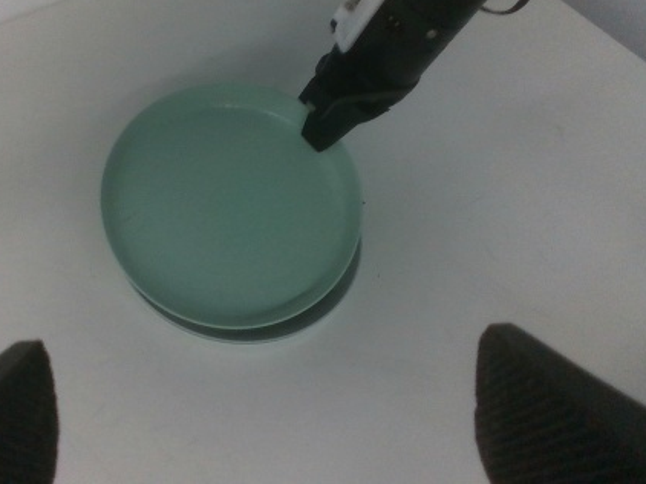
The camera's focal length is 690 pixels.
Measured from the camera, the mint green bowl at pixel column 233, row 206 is 56 centimeters away.
